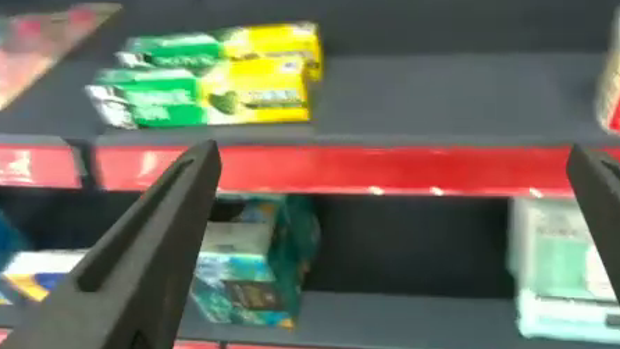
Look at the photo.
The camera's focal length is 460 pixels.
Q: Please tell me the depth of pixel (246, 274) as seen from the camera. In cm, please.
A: 59.6 centimetres
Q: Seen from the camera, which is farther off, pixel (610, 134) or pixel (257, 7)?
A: Pixel (257, 7)
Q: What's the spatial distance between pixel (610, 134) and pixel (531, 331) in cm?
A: 38.7 centimetres
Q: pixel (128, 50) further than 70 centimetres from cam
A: Nope
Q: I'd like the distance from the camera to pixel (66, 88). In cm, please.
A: 49.1 centimetres
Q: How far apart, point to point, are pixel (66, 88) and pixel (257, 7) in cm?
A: 23.3 centimetres
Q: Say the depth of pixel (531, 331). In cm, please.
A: 61.0 centimetres
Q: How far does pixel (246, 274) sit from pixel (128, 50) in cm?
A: 29.9 centimetres
